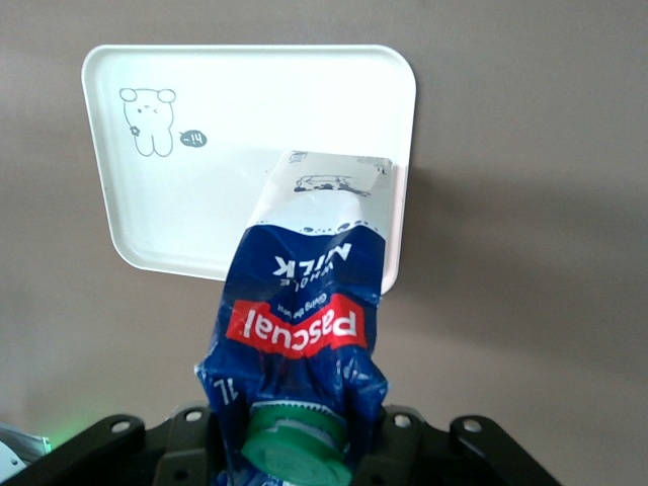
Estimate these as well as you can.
What's the distance between the milk at (x=304, y=334) and the cream tray at (x=223, y=152)? (Unit: centimeters) Around 28.5 centimeters.
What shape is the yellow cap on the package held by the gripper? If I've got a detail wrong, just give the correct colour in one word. Green
Along the camera's viewing axis, how much farther is the cream tray at (x=223, y=152) than the milk at (x=304, y=334)? (Unit: centimeters) Around 24.3 centimeters.
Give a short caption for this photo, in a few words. Gripper holding milk over a white tray
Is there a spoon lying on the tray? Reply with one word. No
How far off is the surface at (x=411, y=402) from whoever took this picture? (Unit: centimeters) Around 42.3 centimeters.
Of the surface at (x=281, y=377) and the surface at (x=272, y=245), which is a longer way from the camera? The surface at (x=272, y=245).
